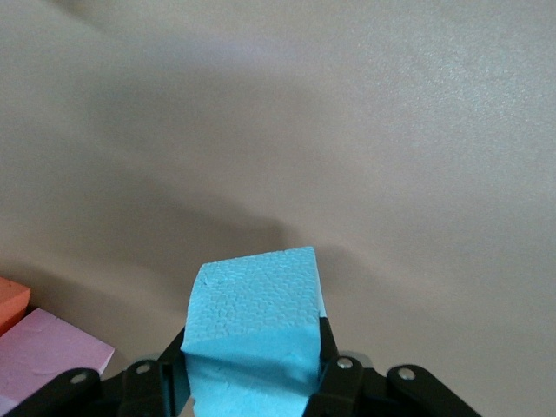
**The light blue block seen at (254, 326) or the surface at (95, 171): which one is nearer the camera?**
light blue block seen at (254, 326)

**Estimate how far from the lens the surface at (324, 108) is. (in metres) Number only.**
0.175

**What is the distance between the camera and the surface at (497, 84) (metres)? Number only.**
0.163

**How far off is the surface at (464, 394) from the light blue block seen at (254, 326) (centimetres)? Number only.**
19.8

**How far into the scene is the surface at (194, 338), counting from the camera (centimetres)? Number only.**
11.9

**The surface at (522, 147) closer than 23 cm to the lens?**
Yes

